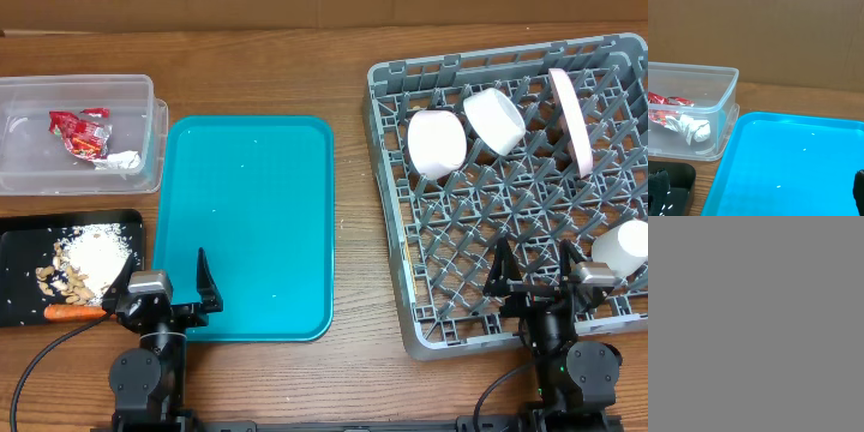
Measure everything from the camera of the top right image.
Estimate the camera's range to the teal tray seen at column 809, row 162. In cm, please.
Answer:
Approximately 32.9 cm
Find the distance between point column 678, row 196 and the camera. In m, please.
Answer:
Approximately 0.269 m
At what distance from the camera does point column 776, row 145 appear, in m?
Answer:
Approximately 0.363 m
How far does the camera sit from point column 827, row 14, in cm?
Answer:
Approximately 50.4 cm
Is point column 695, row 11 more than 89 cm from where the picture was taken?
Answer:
No
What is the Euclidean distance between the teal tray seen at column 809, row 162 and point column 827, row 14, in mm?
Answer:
Approximately 393 mm
